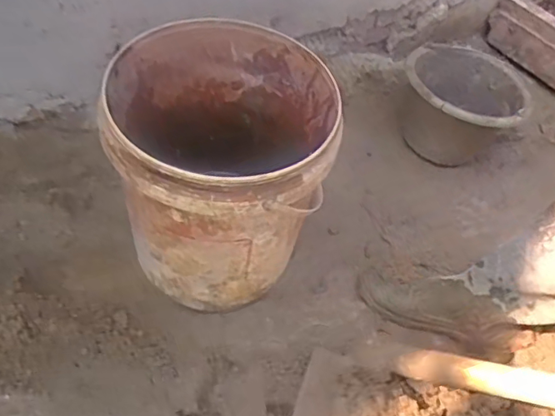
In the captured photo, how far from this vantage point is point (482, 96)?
1.191m

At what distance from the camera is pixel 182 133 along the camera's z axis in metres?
0.890

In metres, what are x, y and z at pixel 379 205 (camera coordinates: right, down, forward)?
(0.200, -0.004, 1.071)

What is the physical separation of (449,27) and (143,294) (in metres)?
0.955

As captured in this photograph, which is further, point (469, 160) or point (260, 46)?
point (469, 160)

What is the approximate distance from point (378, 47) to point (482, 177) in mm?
375

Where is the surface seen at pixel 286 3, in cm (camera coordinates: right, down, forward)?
(1.7, -39.1, 104.5)

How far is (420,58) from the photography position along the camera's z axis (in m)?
1.156

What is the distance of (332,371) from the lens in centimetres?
77.3

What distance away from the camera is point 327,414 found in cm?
75.0

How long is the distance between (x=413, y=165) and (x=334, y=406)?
22.87 inches

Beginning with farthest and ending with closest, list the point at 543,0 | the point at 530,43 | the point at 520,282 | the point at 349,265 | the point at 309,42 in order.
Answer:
the point at 543,0, the point at 530,43, the point at 309,42, the point at 349,265, the point at 520,282

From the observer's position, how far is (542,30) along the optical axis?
1.274 m

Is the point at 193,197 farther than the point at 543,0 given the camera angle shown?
No

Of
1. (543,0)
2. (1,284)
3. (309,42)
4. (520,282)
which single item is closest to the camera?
(520,282)

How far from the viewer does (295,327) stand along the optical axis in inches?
35.22

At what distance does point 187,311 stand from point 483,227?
0.580 meters

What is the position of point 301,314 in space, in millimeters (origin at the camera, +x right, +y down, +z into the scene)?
(40, 178, 911)

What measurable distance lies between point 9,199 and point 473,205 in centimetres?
88.0

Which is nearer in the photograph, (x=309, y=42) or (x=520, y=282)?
(x=520, y=282)

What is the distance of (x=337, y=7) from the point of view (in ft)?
3.625

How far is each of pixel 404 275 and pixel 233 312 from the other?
0.292m

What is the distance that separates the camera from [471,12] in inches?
52.15
